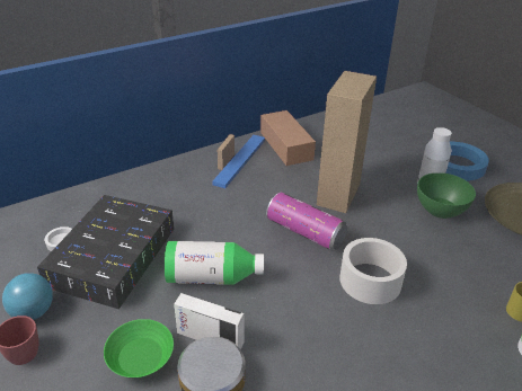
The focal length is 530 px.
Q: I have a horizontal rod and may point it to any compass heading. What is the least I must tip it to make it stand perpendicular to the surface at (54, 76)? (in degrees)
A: About 0°.
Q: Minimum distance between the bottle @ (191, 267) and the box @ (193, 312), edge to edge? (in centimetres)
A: About 5.7 centimeters.
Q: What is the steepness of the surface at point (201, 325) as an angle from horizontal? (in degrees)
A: About 90°.
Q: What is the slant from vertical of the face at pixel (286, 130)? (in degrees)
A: About 90°.
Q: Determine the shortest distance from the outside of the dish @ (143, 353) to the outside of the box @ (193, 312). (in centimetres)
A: About 1.4 centimeters.
